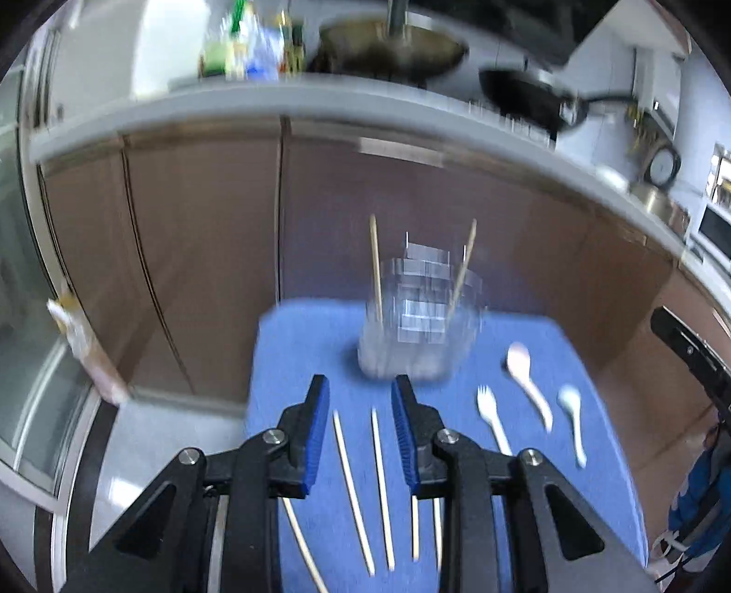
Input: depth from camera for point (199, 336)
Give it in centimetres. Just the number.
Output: 50.1
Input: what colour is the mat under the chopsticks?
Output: The mat is blue.
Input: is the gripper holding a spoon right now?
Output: No, it's empty.
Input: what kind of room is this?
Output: A kitchen.
